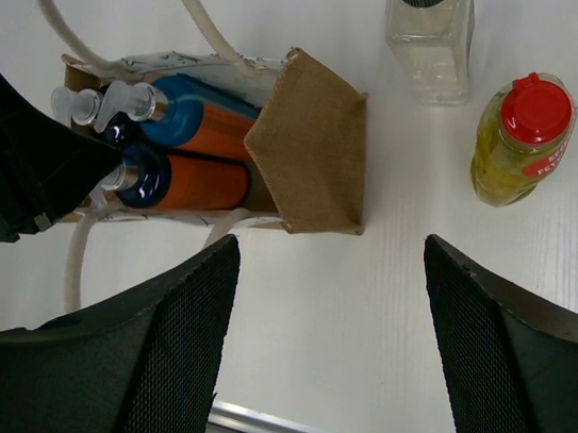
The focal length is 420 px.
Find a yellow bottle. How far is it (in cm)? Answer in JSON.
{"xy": [526, 126], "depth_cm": 18.2}
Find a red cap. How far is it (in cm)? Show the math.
Location: (538, 105)
Opposite edges: (507, 96), (566, 128)
Span in pixels = √((566 − 507)² + (128 − 96)²) = 67 px
Physical span ≈ 2.8 cm
Distance = focal length × physical span ÷ span in pixels = 420 × 2.8 ÷ 67 = 17.6 cm
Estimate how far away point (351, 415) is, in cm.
40.3
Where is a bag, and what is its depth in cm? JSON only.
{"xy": [306, 142], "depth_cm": 33.2}
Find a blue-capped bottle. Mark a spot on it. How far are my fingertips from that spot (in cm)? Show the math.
Where the fingertips would meet: at (330, 240), depth ≈ 14.9 cm
Blue-capped bottle: at (183, 113), depth ≈ 31.7 cm
Forward = object depth − fingertip depth = 31.7 − 14.9 = 16.8 cm
Right of the fingertips ≈ -11.6 cm
Down from the fingertips ≈ -7.4 cm
Total distance = √(forward² + right² + down²) = √(16.8² + (-11.6)² + (-7.4)²) = 21.7 cm
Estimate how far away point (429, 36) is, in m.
0.242
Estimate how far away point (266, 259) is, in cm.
44.0
